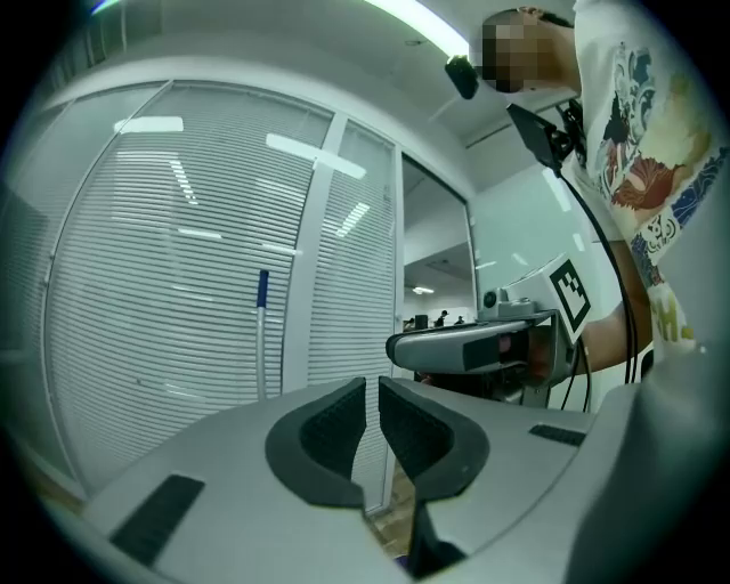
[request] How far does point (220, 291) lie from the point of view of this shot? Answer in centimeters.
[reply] approx. 47.8 cm
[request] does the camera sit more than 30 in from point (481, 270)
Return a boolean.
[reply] true
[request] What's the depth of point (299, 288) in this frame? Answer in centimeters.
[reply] approx. 61.0 cm
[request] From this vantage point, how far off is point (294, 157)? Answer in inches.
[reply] approx. 25.9 in
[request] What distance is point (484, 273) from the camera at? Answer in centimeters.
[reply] approx. 132.8 cm
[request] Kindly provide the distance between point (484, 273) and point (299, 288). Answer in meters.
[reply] approx. 1.453 m
